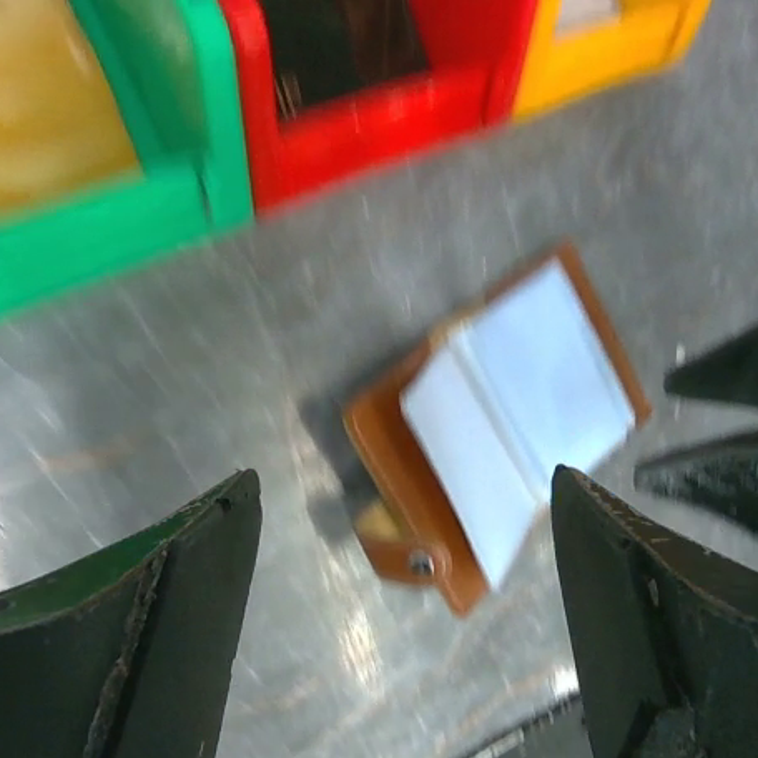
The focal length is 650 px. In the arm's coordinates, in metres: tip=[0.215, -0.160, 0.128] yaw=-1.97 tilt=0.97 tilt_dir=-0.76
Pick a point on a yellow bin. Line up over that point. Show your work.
Yellow bin: pixel (577, 59)
Where the gripper would land: (265, 457)
Offset right in the image ≈ 0.123 m
Offset up in the image ≈ 0.169 m
Image right, in the arm's axes = (cos(yaw), sin(yaw)) = (cos(-1.97), sin(-1.97)) = (-0.389, -0.921)
Image up, in the arm's axes = (-sin(yaw), cos(yaw)) = (0.921, -0.389)
Move = offset right × image right + offset up × image up = 0.123 × (-0.389, -0.921) + 0.169 × (0.921, -0.389) = (0.108, -0.179) m
New position = tip + move = (0.215, -0.160) + (0.108, -0.179) = (0.323, -0.339) m
Distance to move = √(0.108² + (-0.179)²) = 0.209 m
Lined up to begin with (within 0.02 m)? 0.209 ≥ 0.02, so no
